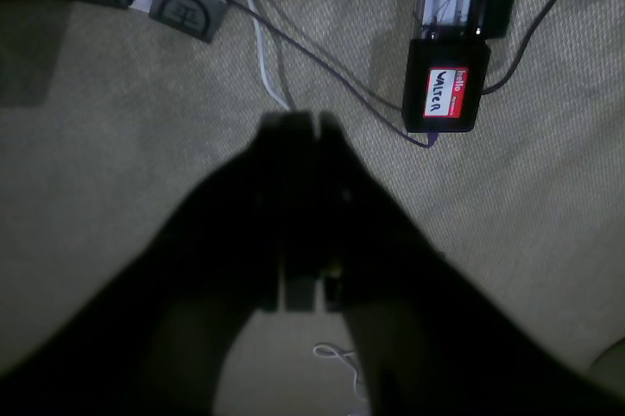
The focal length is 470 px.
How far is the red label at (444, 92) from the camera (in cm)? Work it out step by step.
Real size ≈ 6.9 cm
Edge pixels: (441, 116), (449, 68)
Apparent size = √((449 − 441)² + (116 − 68)²) = 49 px
Depth = focal length × real size ÷ apparent size = 470 × 6.9 ÷ 49 = 66.2 cm
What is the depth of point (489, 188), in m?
0.862
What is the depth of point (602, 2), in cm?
67.8
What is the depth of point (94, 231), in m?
0.927
